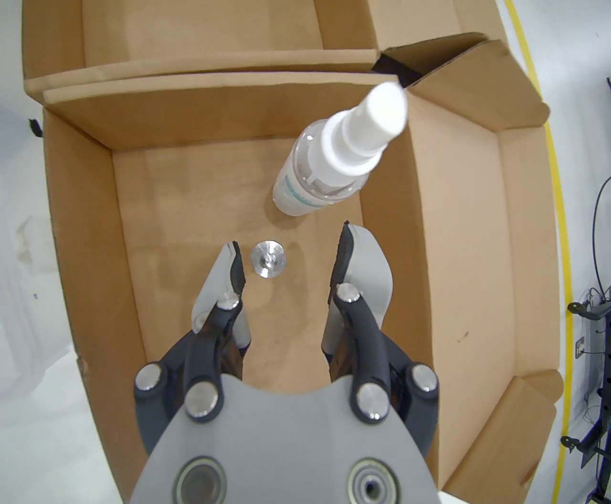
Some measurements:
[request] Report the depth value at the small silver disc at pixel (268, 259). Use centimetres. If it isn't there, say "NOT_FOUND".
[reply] Approx. 19.9 cm.
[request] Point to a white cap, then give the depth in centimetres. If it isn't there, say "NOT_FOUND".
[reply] (329, 166), 9.2 cm
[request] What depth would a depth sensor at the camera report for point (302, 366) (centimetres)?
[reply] Approx. 20.9 cm.
